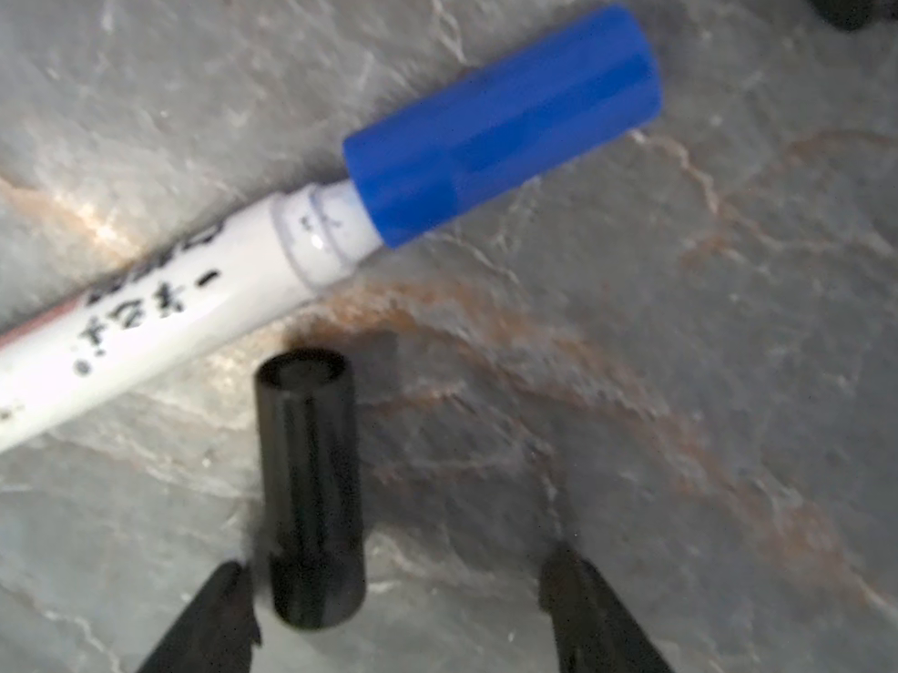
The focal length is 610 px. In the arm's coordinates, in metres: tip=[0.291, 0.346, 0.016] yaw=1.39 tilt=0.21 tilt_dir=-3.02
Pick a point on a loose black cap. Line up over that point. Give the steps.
Loose black cap: at (311, 485)
Where the gripper would land: (396, 578)
Error right in the picture ≈ -0.011 m
Error up in the picture ≈ 0.023 m
Picture right, in the arm's axes = (cos(yaw), sin(yaw)) = (cos(1.39), sin(1.39)) = (0.180, 0.984)
Picture up, in the arm's axes = (-sin(yaw), cos(yaw)) = (-0.984, 0.180)
Move = error right * picture right + error up * picture up = -0.011 * (0.180, 0.984) + 0.023 * (-0.984, 0.180) = (-0.025, -0.007) m
Goal = tip + move = (0.291, 0.346) + (-0.025, -0.007) = (0.266, 0.339) m
Length of the move = sqrt((-0.025)^2 + (-0.007)^2) = 0.026 m
Lined up before moving (within 0.02 m)? 0.026 >= 0.02, so no
